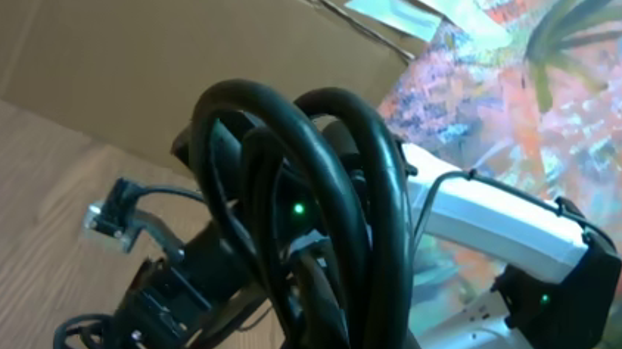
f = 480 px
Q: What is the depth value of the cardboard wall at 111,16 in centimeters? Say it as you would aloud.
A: Eighty-three centimetres
